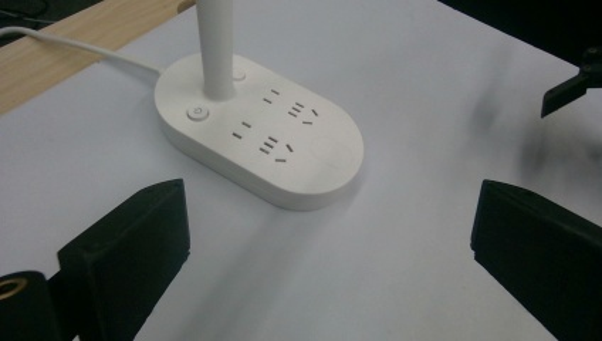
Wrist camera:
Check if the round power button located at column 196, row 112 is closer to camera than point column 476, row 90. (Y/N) Y
